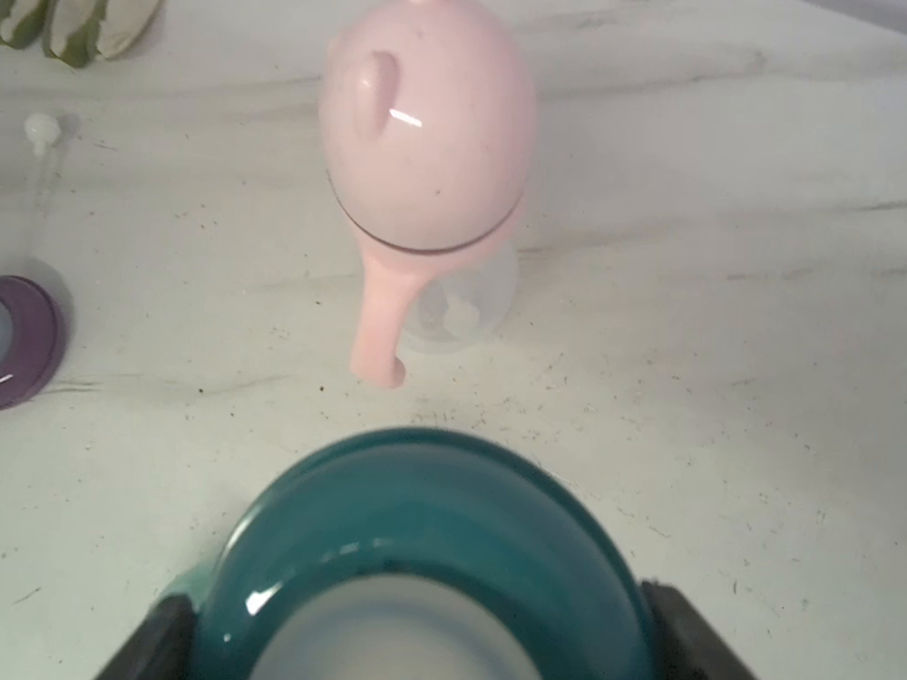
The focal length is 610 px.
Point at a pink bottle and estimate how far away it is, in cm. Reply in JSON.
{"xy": [427, 84], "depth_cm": 15.9}
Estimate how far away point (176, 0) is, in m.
0.412
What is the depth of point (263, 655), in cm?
7.4
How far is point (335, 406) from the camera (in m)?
0.314
